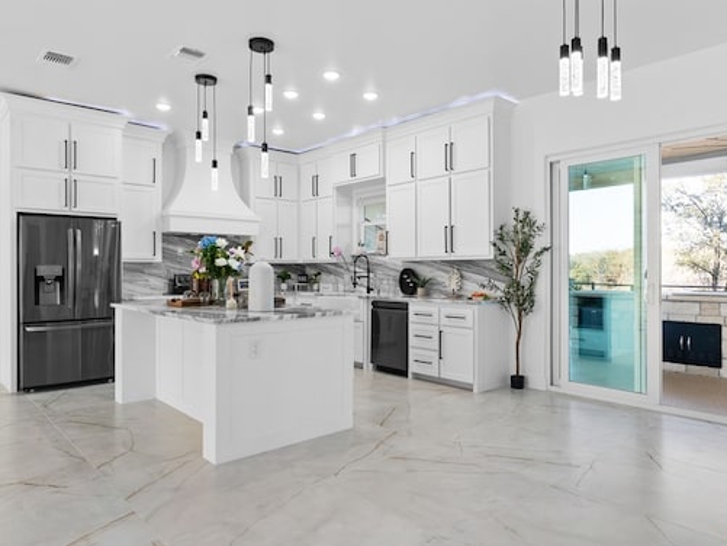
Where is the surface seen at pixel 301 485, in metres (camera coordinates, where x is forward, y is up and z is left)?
(2.77, -1.11, 0.32)

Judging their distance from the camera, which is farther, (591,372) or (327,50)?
(591,372)

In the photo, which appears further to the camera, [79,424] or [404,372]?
[404,372]

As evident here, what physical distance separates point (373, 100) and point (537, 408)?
3.18 meters

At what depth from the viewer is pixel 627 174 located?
4462 mm

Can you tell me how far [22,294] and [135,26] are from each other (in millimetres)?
2781

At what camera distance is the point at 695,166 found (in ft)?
20.9

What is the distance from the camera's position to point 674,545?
212 cm

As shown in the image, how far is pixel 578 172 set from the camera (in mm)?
4817

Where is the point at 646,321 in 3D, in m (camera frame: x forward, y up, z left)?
(4.31, -0.40, -2.36)

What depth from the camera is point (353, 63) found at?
4156 mm

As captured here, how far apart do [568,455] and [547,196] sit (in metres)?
2.58

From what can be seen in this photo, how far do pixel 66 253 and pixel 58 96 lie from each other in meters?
1.45

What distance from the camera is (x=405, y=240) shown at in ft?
19.2

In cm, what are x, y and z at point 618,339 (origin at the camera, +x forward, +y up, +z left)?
(452, -57, -223)

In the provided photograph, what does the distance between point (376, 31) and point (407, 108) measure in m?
1.75

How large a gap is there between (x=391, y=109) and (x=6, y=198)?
12.1ft

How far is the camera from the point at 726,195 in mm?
6542

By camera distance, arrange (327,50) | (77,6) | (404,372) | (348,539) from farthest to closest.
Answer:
(404,372)
(327,50)
(77,6)
(348,539)

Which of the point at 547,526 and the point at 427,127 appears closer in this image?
the point at 547,526

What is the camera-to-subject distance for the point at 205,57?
405cm

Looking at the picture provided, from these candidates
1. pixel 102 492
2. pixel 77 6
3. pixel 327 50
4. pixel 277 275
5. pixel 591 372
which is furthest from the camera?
pixel 277 275

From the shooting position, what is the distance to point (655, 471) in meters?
2.92
